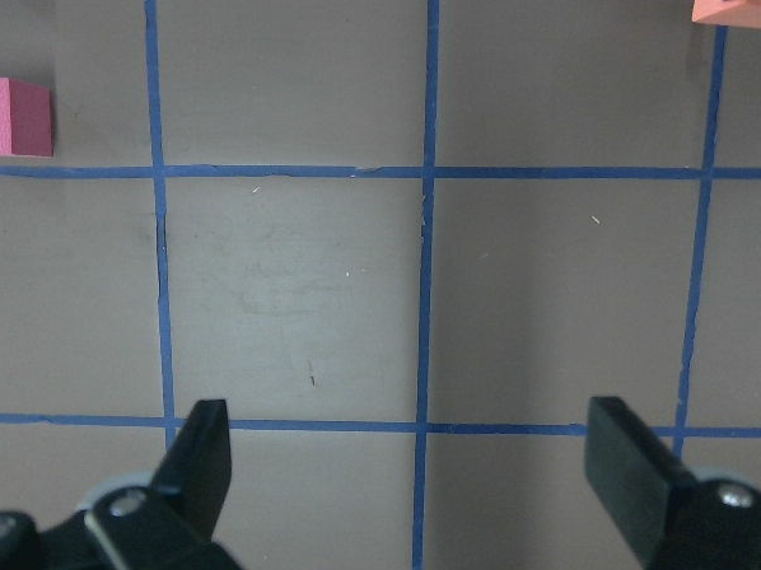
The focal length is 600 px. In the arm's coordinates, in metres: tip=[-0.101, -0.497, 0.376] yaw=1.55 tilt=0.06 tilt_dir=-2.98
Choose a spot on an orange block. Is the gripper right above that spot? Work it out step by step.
Orange block: at (712, 10)
Where the gripper would land: (391, 246)
Error right in the picture ≈ 0.230 m
Error up in the picture ≈ 0.176 m
Picture right, in the arm's axes = (cos(yaw), sin(yaw)) = (cos(1.55), sin(1.55)) = (0.021, 1.000)
Picture up, in the arm's axes = (-sin(yaw), cos(yaw)) = (-1.000, 0.021)
Move = error right * picture right + error up * picture up = 0.230 * (0.021, 1.000) + 0.176 * (-1.000, 0.021) = (-0.171, 0.234) m
Goal = tip + move = (-0.101, -0.497) + (-0.171, 0.234) = (-0.272, -0.263) m
Length of the move = sqrt((-0.171)^2 + 0.234^2) = 0.290 m
Lined up (within 0.02 m)? 0.290 >= 0.02, so no
